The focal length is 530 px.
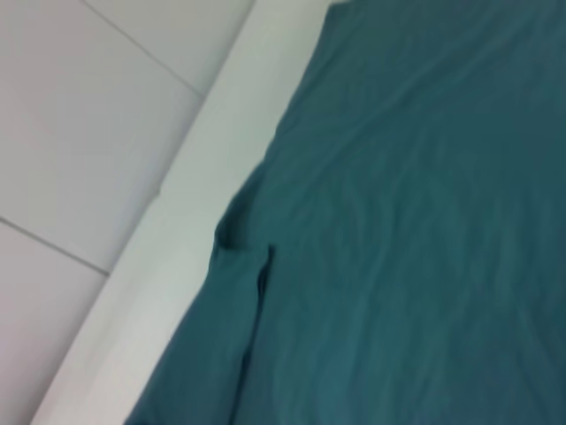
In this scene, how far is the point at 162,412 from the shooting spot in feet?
1.741

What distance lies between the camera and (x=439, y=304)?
0.369m

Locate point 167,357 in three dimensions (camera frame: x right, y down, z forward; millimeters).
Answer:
(-128, 150, 569)

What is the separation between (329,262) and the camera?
47.9cm

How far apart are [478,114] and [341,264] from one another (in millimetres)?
167

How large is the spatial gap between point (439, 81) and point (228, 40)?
0.637 metres

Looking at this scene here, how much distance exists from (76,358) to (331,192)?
50.0 cm

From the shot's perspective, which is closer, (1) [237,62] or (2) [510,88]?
(2) [510,88]

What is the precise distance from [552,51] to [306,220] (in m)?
0.259

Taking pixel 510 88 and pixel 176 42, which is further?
pixel 176 42

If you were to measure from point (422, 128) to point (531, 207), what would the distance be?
0.153m

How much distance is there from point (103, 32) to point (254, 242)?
0.531m

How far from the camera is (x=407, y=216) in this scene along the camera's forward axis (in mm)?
437

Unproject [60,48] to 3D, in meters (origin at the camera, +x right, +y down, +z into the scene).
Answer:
(-0.361, -0.264, 0.857)

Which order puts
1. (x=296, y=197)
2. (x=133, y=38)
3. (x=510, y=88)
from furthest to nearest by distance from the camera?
(x=133, y=38) > (x=296, y=197) > (x=510, y=88)

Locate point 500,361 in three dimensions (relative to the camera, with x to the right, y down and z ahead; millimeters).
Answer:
(124, 86, 316)

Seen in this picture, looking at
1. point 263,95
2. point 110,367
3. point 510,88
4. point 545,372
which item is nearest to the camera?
point 545,372

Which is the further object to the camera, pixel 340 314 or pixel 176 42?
pixel 176 42

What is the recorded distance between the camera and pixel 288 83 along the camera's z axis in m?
0.761

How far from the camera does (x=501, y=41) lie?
470 mm

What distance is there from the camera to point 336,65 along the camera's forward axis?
0.681 m

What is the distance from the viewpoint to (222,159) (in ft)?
2.598

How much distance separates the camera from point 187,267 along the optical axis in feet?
2.251
